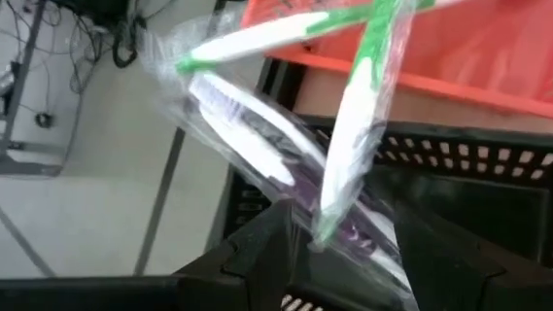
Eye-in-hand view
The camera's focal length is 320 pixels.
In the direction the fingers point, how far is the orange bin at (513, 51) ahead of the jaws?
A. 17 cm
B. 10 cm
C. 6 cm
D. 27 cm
C. 6 cm
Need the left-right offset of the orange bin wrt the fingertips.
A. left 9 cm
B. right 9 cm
B. right 9 cm
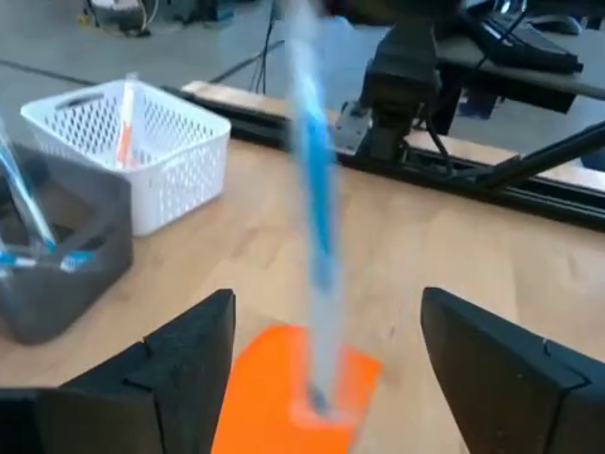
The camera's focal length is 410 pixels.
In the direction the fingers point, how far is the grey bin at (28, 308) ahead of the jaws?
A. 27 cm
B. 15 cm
B. 15 cm
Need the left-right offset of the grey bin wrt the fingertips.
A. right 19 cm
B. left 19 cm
B. left 19 cm
